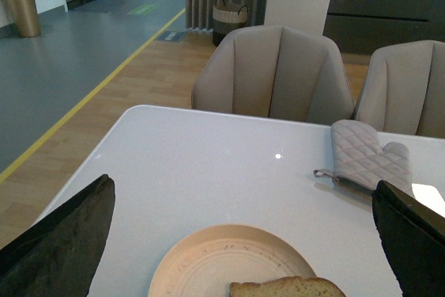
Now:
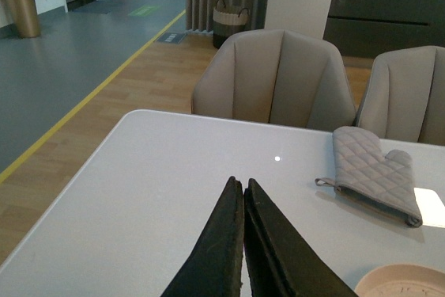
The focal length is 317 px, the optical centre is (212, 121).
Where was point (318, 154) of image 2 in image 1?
[316, 147]
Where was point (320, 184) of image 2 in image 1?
[319, 176]
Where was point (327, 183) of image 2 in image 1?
[326, 174]
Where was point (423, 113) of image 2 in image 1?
[421, 107]
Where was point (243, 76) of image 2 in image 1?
[243, 71]
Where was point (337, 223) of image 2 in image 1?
[336, 213]
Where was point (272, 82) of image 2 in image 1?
[271, 78]
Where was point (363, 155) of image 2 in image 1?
[361, 147]
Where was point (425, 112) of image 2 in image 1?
[423, 106]
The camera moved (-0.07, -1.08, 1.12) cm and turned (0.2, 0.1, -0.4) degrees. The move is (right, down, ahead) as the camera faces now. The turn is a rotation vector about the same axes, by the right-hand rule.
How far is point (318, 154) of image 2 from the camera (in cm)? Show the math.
Match in image 1: (316, 147)
Lens distortion: small
Corrected for the turn = (316, 147) rotated by (-0.2, -0.1, 0.4) degrees = (315, 149)
Parallax in y = 149 - 154 = -5 px, too small to triangulate
Depth by eye ≈ 70.0 cm
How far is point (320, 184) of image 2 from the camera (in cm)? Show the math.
Match in image 1: (319, 176)
Lens distortion: small
Corrected for the turn = (319, 176) rotated by (-0.2, -0.1, 0.4) degrees = (318, 178)
Parallax in y = 178 - 184 = -6 px, too small to triangulate
Depth by eye ≈ 60.6 cm
